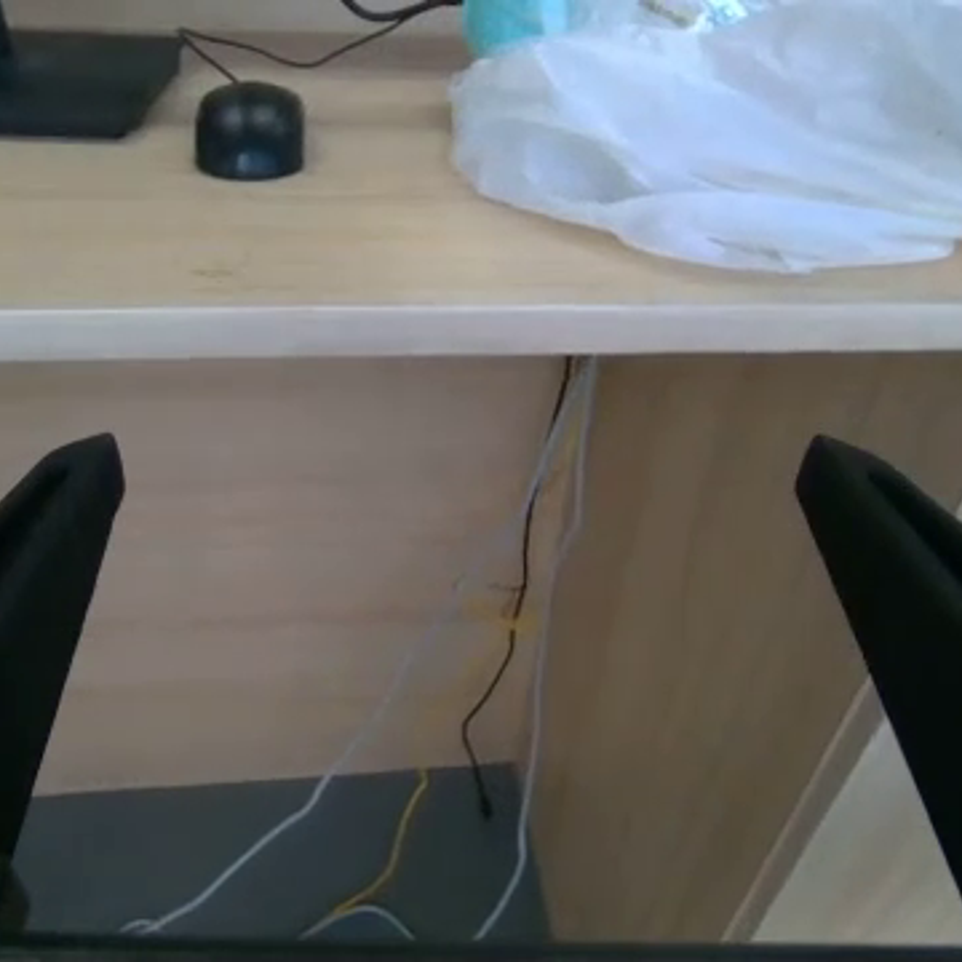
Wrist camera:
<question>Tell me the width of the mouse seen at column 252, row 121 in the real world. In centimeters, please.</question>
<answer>4.9</answer>
